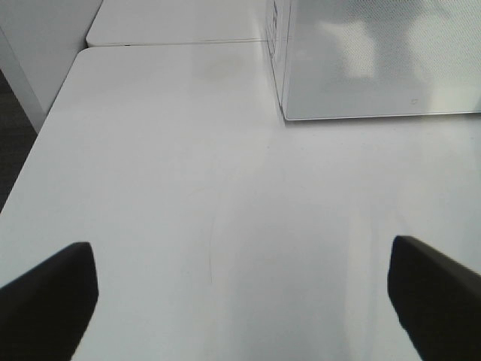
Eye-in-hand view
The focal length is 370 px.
lateral correction for the microwave at 376,59 (inches; count left as positive): -6.8
forward gripper travel left to the microwave at 376,59 (inches): 14.6
Camera frame vertical offset sign from the tool axis for the microwave at 376,59: up
